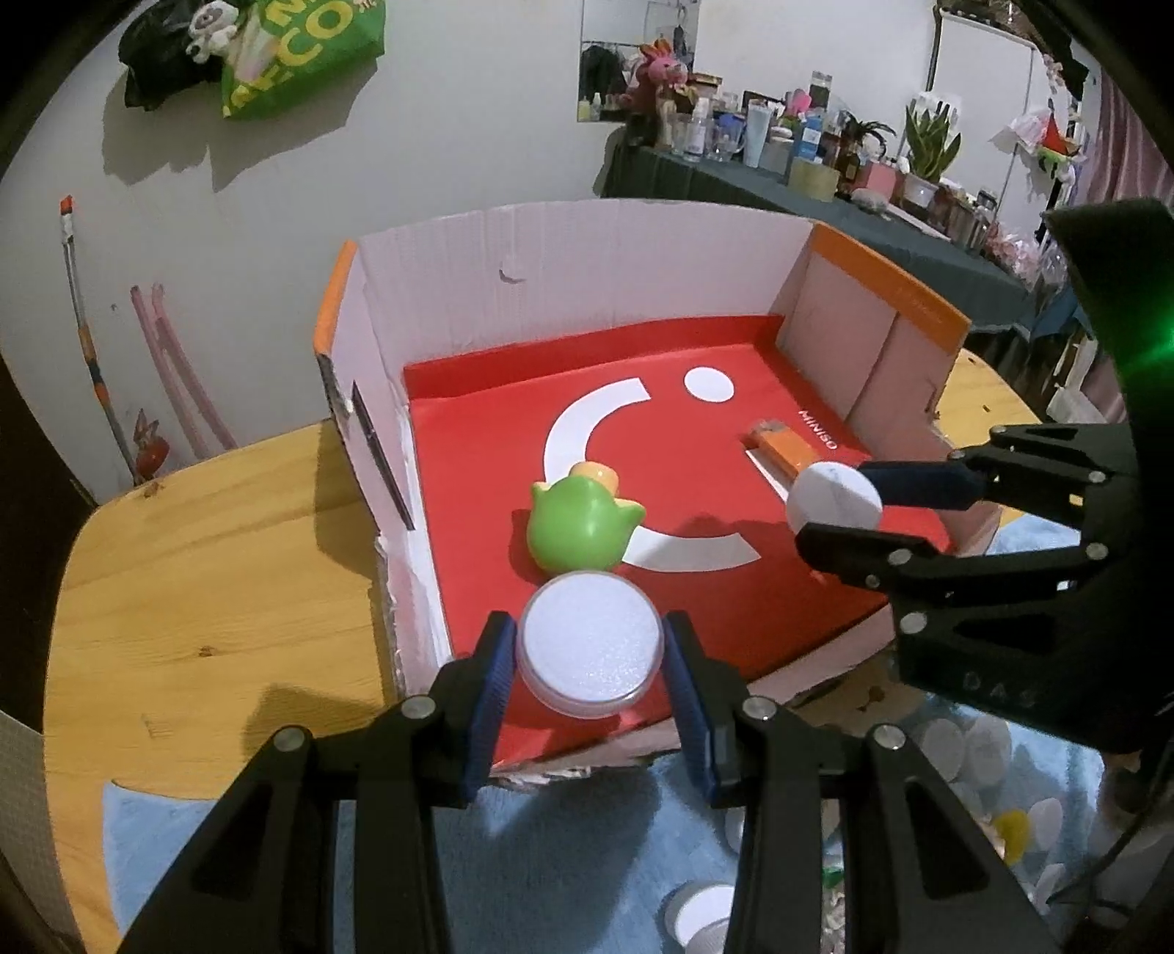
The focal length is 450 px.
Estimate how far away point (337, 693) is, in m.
0.154
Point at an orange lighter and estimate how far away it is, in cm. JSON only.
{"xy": [782, 452], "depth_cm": 22.1}
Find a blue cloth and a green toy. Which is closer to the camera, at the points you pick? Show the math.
Blue cloth: pixel (558, 867), depth ≈ 11.6 cm
Green toy: pixel (580, 518), depth ≈ 16.7 cm
Comparison: 11.6 < 16.7
Answer: blue cloth
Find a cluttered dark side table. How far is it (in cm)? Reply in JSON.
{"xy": [768, 191], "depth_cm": 56.4}
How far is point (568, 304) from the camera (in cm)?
23.2
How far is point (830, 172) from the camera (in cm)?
57.6
